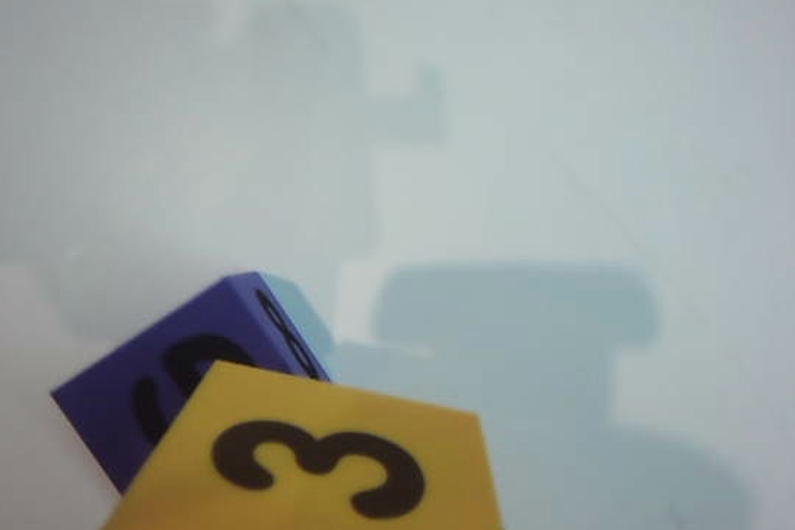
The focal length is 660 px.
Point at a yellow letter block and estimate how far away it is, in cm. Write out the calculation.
Position in the image: (300, 508)
Endpoints: (122, 501), (495, 501)
Apparent size = 495 - 122 = 373 px
True size ~ 4.9 cm
Depth = focal length * true size / apparent size = 660 * 4.9 / 373 = 8.7 cm
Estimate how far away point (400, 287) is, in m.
0.207
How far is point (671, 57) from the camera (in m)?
0.203
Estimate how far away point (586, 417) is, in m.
0.209
